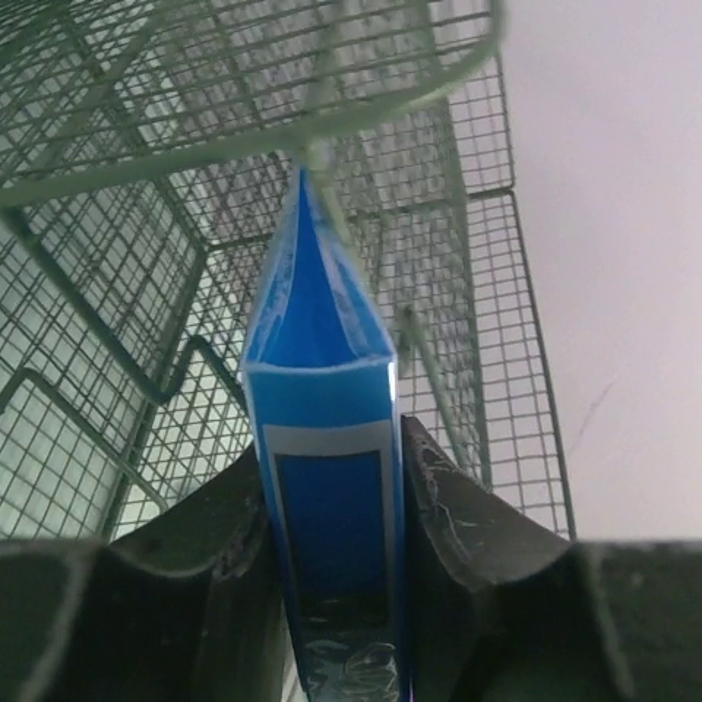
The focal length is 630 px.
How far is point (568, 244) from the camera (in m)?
0.535
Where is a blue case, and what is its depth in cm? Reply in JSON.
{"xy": [319, 351], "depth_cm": 7.9}
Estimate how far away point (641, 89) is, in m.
0.484
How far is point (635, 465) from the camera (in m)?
0.590
